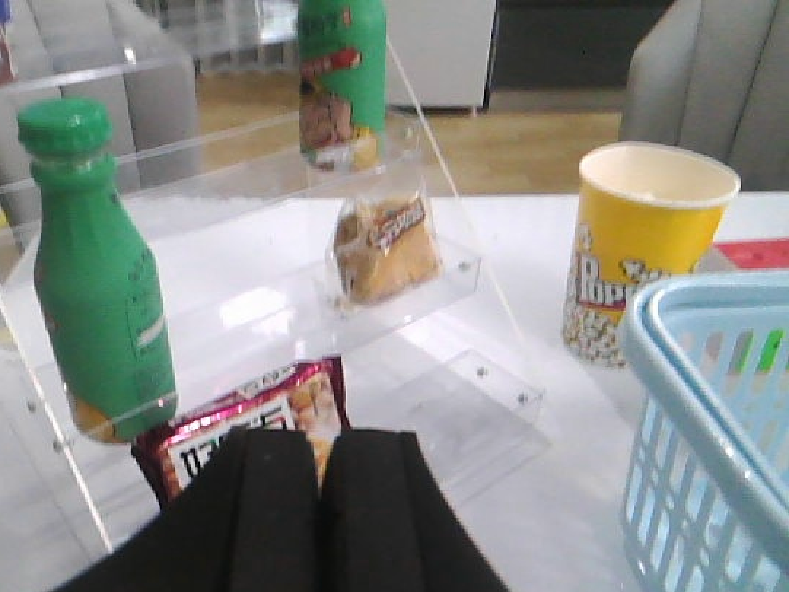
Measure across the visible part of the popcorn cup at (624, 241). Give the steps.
Actual span: about 19.4 cm
Edge pixels: (569, 347), (674, 147)
Span in pixels = sqrt((674 - 569)^2 + (347 - 147)^2) = 226 px
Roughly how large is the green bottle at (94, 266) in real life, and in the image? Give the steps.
Actual span: about 19.5 cm
Edge pixels: (66, 98), (123, 440)
Span in pixels = sqrt((123 - 66)^2 + (440 - 98)^2) = 347 px
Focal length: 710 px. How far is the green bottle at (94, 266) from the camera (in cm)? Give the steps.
Distance = focal length * actual span / span in pixels = 710 * 19.5 / 347 = 39.9 cm
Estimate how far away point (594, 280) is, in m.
0.609
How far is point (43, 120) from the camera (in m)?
0.332
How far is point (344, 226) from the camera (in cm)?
54.2
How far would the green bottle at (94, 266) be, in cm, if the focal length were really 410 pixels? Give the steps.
Distance = focal length * actual span / span in pixels = 410 * 19.5 / 347 = 23.0 cm
